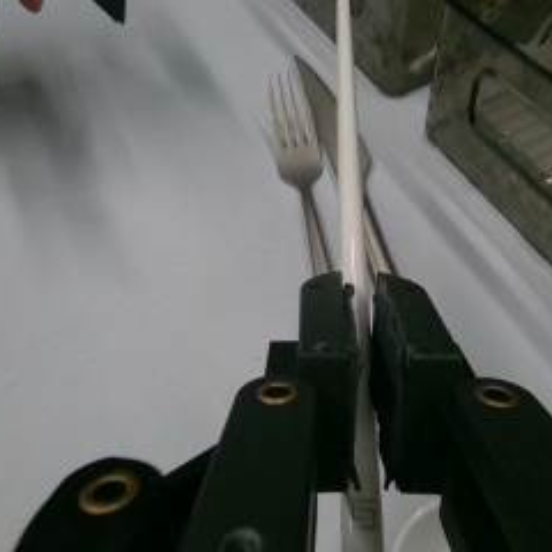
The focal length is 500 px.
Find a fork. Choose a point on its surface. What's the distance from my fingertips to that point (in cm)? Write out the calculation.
Where the fingertips would meet: pixel (347, 305), depth ≈ 11.2 cm
Fork: pixel (295, 146), depth ≈ 27.1 cm
Forward = object depth − fingertip depth = 27.1 − 11.2 = 15.9 cm
Right of the fingertips ≈ -1.5 cm
Down from the fingertips ≈ -7.7 cm
Straight-line distance = √(forward² + right² + down²) = √(15.9² + (-1.5)² + (-7.7)²) = 17.7 cm
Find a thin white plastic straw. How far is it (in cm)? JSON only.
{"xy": [359, 500], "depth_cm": 8.1}
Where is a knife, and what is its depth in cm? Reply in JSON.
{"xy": [323, 100], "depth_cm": 28.6}
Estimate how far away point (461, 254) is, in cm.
22.7
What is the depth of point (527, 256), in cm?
22.4
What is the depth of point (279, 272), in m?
0.23
